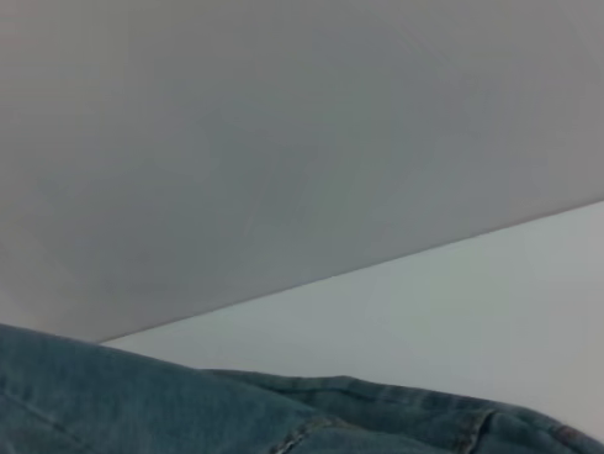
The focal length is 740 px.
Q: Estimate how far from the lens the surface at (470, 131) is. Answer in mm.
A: approximately 383 mm
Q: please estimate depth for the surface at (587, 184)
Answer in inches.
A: approximately 15 in
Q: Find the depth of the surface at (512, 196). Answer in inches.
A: approximately 16 in
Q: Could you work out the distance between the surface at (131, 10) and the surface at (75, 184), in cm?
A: approximately 16 cm
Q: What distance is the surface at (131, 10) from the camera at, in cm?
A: approximately 39 cm
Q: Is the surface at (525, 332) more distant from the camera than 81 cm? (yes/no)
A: no
